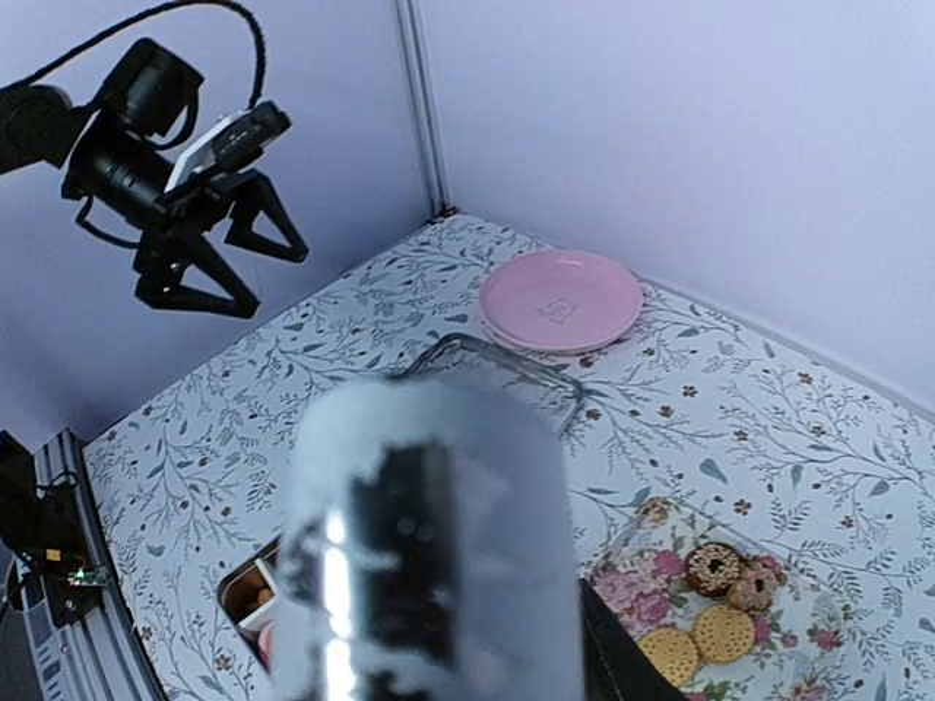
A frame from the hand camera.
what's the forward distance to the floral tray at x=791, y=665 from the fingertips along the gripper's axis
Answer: Still 7.4 centimetres.
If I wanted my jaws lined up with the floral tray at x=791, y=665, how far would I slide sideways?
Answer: 23.7 centimetres to the right.
